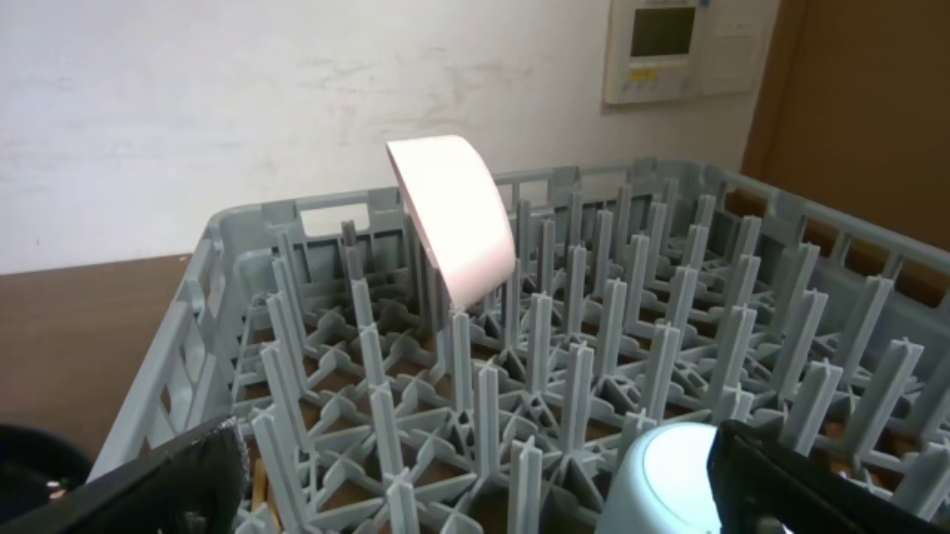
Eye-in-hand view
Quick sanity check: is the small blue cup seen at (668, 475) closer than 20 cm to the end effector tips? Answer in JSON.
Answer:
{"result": true}
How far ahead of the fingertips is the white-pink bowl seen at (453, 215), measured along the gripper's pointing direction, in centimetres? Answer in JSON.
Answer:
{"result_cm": 18.4}
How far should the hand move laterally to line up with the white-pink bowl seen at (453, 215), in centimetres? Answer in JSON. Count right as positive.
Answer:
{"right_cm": -1.1}
